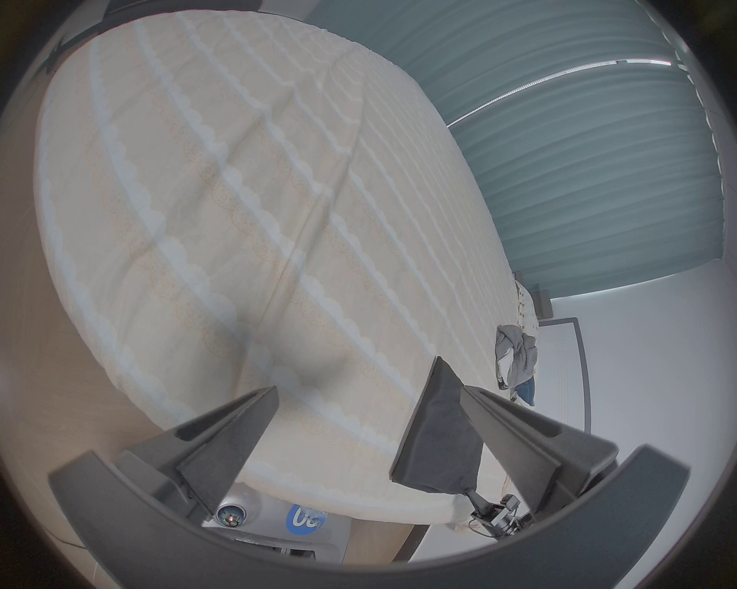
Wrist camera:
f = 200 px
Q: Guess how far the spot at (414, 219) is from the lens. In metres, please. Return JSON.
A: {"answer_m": 0.332}
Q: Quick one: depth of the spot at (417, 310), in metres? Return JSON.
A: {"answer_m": 0.292}
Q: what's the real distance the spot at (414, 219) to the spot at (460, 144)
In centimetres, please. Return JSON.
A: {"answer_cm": 136.2}
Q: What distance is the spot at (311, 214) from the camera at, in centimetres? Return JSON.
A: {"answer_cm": 18.6}
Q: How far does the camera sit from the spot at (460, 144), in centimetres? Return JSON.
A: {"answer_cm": 113.2}
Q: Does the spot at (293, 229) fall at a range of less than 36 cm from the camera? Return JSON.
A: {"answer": true}
